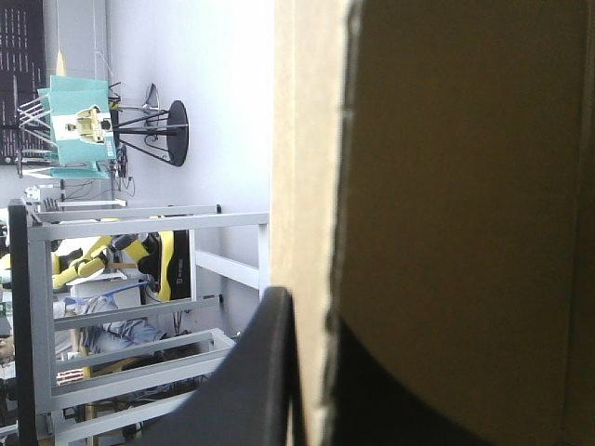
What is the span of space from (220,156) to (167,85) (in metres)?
0.874

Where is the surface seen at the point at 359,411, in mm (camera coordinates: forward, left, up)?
(66, -9, -30)

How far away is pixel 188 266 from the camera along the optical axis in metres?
2.874

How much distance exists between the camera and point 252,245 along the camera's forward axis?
7.529 ft

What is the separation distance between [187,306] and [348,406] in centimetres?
284.1

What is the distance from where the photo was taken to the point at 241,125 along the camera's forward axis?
2.299 metres

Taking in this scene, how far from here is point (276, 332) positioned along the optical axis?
92 millimetres

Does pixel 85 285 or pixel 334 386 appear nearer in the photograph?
pixel 334 386

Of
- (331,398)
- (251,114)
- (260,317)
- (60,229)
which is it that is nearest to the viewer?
(331,398)

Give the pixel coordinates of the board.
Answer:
[445,187]

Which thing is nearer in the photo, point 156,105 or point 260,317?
point 260,317

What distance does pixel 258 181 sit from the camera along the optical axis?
2.183 meters

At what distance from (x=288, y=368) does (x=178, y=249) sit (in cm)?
293.7

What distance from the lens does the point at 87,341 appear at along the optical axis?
2943mm

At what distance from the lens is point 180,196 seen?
3.000 metres

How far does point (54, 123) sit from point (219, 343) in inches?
61.92

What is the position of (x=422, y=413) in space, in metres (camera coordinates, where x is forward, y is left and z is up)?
(0.066, -0.018, -0.030)

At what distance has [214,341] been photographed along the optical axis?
2.531 metres
